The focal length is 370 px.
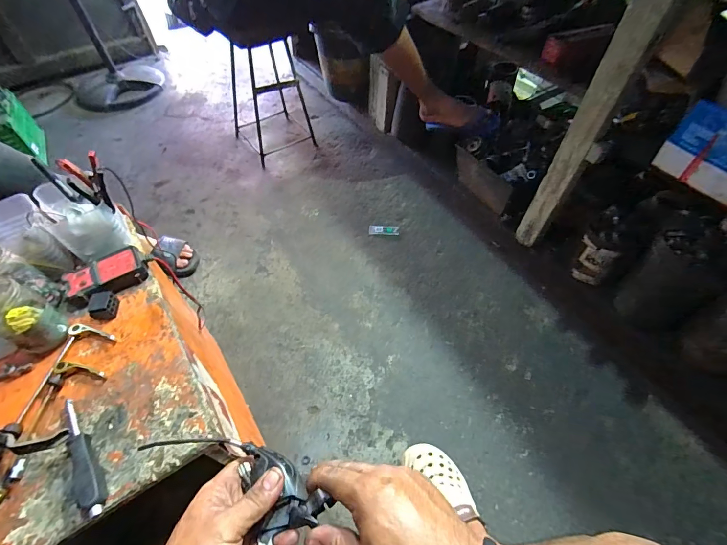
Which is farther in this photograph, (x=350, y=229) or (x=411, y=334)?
(x=350, y=229)

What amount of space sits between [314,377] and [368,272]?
14.42 inches

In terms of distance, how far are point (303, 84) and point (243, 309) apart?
4.299ft

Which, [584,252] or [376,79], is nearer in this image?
[584,252]

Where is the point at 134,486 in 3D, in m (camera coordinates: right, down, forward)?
(-0.254, 0.237, 0.405)

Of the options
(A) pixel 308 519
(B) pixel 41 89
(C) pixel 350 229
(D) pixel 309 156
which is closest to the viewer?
(A) pixel 308 519

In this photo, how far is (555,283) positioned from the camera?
108.5 cm

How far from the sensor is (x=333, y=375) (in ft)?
3.153

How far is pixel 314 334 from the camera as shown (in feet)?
3.387

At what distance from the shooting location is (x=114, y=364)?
19.16 inches

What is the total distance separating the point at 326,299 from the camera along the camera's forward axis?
1.099 metres

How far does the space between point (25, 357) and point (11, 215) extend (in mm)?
238

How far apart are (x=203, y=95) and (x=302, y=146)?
27.22 inches

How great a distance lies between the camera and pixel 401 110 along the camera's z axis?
4.528 ft

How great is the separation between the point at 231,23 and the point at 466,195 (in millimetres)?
899

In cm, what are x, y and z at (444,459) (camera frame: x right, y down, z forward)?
(17.6, 40.6, 79.3)

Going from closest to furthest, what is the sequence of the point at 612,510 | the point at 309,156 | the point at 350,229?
the point at 612,510, the point at 350,229, the point at 309,156

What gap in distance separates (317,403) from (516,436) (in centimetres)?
48.8

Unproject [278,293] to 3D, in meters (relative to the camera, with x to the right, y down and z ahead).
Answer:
(-0.261, 0.065, 1.117)

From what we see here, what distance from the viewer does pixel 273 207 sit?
1345 mm

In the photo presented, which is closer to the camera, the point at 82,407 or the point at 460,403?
the point at 82,407

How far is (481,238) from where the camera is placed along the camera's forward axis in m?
1.256

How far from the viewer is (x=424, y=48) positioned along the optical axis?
1.631 metres
